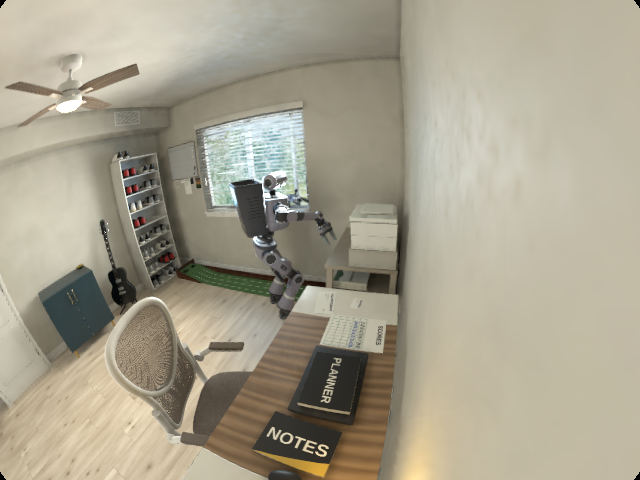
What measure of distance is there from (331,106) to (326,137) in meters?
0.315

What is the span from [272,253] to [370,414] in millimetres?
1505

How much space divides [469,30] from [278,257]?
193.5 centimetres

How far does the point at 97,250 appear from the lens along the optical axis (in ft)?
6.649

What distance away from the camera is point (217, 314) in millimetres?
2315

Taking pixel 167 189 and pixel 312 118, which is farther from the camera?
pixel 167 189

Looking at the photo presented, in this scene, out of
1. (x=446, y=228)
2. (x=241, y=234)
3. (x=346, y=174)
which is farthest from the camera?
(x=241, y=234)

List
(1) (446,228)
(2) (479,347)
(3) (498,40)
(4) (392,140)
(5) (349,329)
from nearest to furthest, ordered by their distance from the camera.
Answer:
(3) (498,40)
(2) (479,347)
(1) (446,228)
(5) (349,329)
(4) (392,140)

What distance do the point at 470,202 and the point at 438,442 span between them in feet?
1.214

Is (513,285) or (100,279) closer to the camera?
(513,285)

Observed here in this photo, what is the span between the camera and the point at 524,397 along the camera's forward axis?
101 millimetres

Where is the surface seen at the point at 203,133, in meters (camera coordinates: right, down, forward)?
(-1.454, -1.329, 2.524)

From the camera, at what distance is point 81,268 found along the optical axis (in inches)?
67.27

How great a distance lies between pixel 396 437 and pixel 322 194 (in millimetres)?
2159

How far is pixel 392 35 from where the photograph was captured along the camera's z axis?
1.229 metres

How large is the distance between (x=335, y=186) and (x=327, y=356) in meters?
1.778

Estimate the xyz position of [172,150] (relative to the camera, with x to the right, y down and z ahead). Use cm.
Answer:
(-207.0, -125.6, 273.7)

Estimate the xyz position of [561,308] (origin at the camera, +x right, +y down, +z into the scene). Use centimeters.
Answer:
(15.2, 4.3, 9.0)

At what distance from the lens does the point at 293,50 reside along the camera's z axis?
1.533 m

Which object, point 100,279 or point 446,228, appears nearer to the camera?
point 446,228

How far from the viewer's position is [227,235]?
2.991 meters

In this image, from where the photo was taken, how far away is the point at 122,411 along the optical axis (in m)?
1.053

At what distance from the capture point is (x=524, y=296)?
0.461 ft
